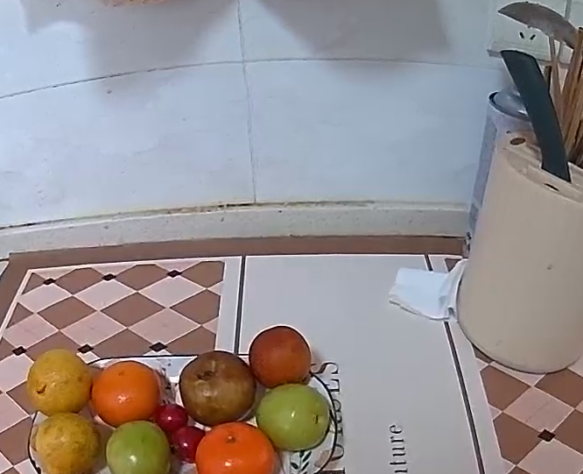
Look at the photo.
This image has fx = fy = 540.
Question: need distance pixel (x=266, y=1) to the brown pear at (x=217, y=388)
(Unit: m) A rough figure will do. Format: JSON
Answer: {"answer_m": 0.38}

Question: The dark red fruit at (x=280, y=356) to the cream utensil holder at (x=545, y=268), how far (m)? A rough figure will do. Format: JSON
Answer: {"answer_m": 0.25}

Question: Report the point-to-point distance between pixel (x=488, y=348) and the rectangular patterned plate at (x=309, y=470). (Unit: m) A rough figure will do. Format: JSON
Answer: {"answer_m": 0.23}

Question: How far off is the cream utensil holder at (x=545, y=268) from whoever took this picture (m)? A rough figure will do. Format: JSON
Answer: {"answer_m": 0.44}

Question: How far does the brown pear at (x=217, y=388) lie from the point of view of this shot (m)? A rough figure will do. Format: JSON
Answer: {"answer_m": 0.42}

